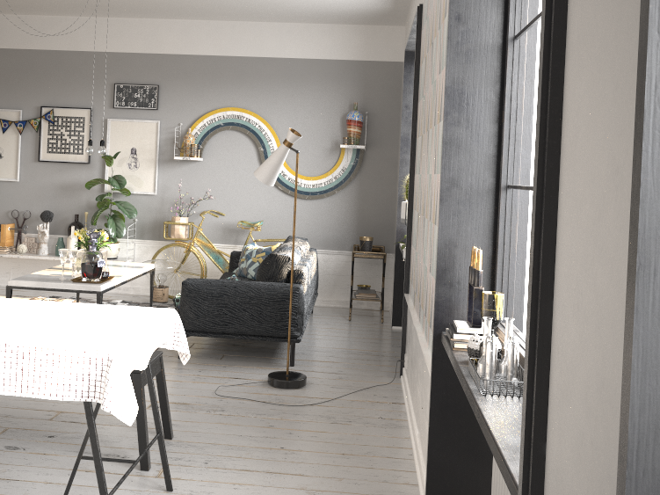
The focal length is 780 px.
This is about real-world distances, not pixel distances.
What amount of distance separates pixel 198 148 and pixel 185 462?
481 centimetres

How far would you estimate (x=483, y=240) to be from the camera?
317cm

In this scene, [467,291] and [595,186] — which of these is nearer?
[595,186]

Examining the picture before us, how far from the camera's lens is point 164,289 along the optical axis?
797cm

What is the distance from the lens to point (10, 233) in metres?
8.30

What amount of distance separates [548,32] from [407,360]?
412 cm

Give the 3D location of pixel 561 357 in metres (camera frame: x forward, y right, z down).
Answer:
(1.33, 0.38, 0.18)

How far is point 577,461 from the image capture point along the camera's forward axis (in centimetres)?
122

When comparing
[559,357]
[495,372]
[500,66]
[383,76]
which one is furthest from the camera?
[383,76]

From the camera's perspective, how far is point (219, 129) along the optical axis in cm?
822

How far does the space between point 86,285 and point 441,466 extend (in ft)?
11.1

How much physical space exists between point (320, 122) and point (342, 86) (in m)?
0.45

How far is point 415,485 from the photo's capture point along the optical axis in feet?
12.2

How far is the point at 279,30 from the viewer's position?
8.13m

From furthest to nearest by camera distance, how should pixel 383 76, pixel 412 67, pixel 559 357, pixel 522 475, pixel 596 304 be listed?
pixel 383 76, pixel 412 67, pixel 522 475, pixel 559 357, pixel 596 304

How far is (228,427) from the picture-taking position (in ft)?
14.2

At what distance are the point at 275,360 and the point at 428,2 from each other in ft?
9.23

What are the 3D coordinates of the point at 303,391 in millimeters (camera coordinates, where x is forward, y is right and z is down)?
(5110, -173, 922)

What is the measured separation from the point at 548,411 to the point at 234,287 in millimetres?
4387

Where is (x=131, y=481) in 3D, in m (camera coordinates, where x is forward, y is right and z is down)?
(3.54, -0.89, 1.04)

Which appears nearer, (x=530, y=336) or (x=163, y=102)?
(x=530, y=336)

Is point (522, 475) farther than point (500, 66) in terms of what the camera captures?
No

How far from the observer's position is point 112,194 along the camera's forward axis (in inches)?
330
